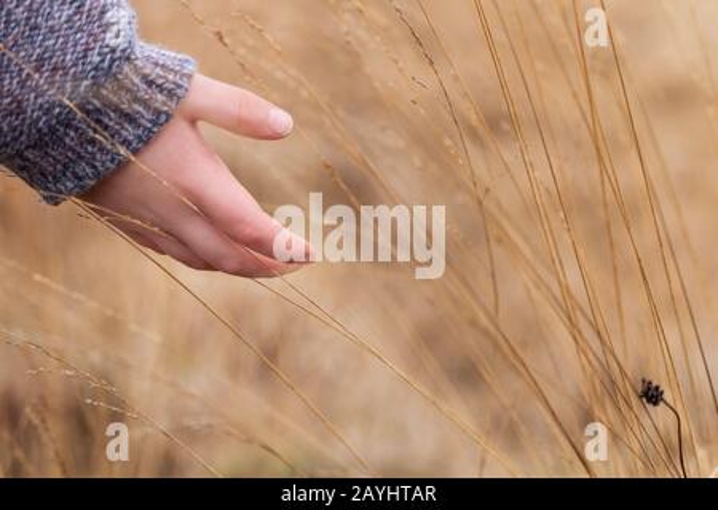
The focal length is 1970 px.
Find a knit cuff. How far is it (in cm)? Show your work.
Pixel: (106, 125)
Edges: (31, 185), (189, 58)
Size in pixels = sqrt((189 - 31)^2 + (185 - 58)^2) = 203 px
Real size: about 8.5 cm
Distance from the camera = focal length * real size / size in pixels = 1970 * 8.5 / 203 = 82.5 cm
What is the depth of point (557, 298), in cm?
87.8
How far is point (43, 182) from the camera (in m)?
0.848
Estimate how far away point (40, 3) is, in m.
0.814
